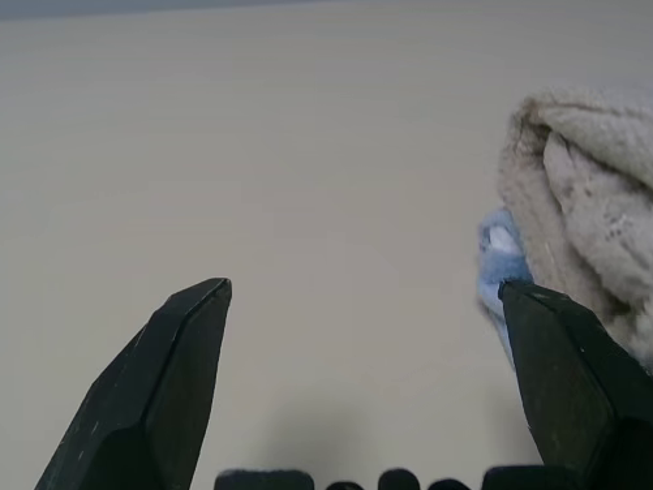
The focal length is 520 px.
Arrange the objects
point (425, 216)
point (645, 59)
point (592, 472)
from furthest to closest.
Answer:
1. point (645, 59)
2. point (425, 216)
3. point (592, 472)

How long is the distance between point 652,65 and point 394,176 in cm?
34.8

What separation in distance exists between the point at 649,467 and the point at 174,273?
0.214 m

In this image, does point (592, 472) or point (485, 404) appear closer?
point (592, 472)

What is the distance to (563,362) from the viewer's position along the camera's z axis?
0.304 ft

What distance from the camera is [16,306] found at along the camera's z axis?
0.762 ft

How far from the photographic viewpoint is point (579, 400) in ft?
0.285

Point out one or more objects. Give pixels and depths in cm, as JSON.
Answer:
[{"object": "beige towel", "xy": [630, 202], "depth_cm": 13.7}]

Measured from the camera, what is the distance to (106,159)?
37.4cm

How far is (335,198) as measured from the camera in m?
0.306

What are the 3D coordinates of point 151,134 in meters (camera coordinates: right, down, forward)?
(-0.142, -0.089, 0.411)

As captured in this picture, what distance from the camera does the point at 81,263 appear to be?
26.0 centimetres

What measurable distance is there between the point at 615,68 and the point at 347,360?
458 mm

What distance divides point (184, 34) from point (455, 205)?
1.971 feet

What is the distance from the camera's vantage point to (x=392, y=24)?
2.303 feet

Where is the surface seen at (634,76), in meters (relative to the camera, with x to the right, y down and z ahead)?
(0.281, -0.155, 0.478)

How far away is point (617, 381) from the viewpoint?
0.082 metres

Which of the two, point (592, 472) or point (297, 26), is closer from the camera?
point (592, 472)
